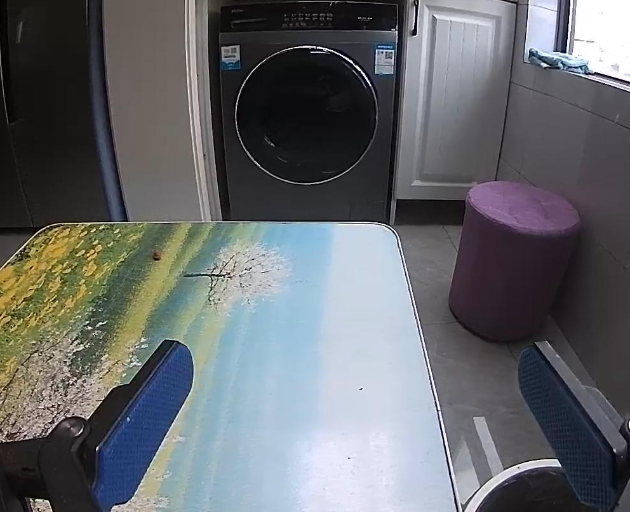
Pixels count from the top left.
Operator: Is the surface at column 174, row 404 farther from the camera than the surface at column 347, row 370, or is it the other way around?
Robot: surface at column 347, row 370
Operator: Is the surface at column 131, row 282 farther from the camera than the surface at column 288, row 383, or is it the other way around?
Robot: surface at column 131, row 282
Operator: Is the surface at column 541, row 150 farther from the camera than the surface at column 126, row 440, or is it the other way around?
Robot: surface at column 541, row 150
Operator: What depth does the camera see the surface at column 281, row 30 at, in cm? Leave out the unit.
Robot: 110.2
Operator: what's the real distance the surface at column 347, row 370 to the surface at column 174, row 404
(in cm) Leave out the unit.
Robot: 24.2
